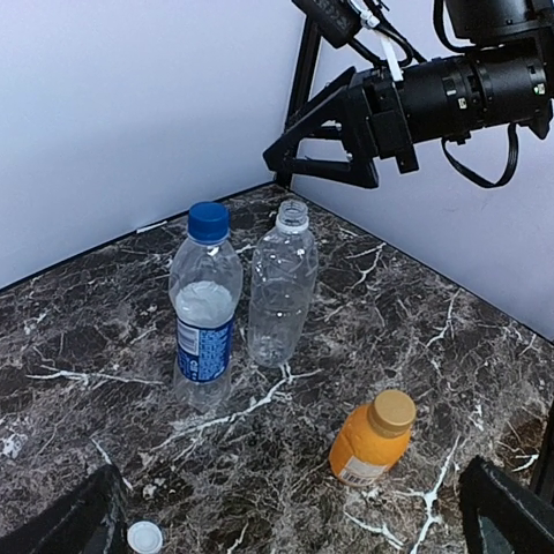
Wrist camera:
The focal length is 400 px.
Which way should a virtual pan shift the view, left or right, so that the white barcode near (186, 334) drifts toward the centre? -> Left.
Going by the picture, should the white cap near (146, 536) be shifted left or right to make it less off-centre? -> Right.
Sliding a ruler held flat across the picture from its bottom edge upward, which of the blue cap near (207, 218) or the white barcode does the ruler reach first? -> The white barcode.
